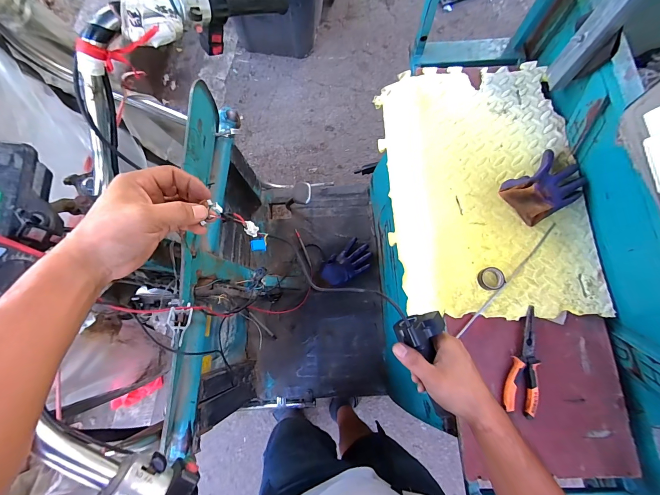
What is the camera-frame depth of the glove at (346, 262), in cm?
102.8
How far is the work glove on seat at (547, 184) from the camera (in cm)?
63.1
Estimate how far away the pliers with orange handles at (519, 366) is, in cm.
56.7
